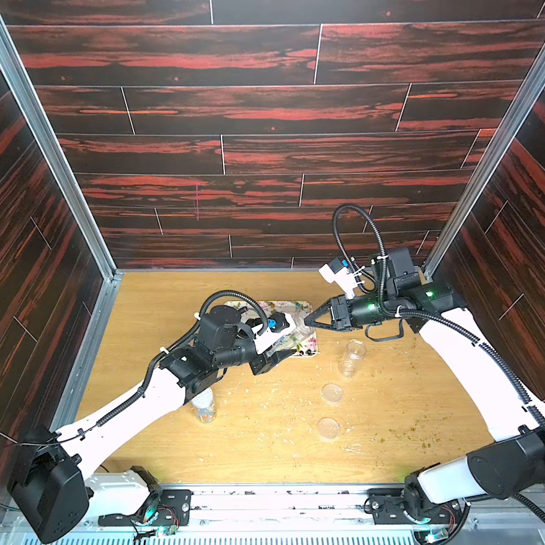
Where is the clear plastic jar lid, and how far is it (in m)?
(333, 394), 0.924 m
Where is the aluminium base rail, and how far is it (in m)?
(240, 514), 0.750 m
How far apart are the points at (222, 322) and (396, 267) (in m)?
0.310
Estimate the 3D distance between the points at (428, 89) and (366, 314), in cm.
58.7
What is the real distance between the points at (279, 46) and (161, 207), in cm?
53.1
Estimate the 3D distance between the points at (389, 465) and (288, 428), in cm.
25.7
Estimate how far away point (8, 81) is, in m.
0.750
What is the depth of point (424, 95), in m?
0.794
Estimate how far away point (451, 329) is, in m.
0.478
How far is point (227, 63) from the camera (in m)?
0.731
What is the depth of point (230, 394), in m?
0.927
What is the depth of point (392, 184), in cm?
97.9
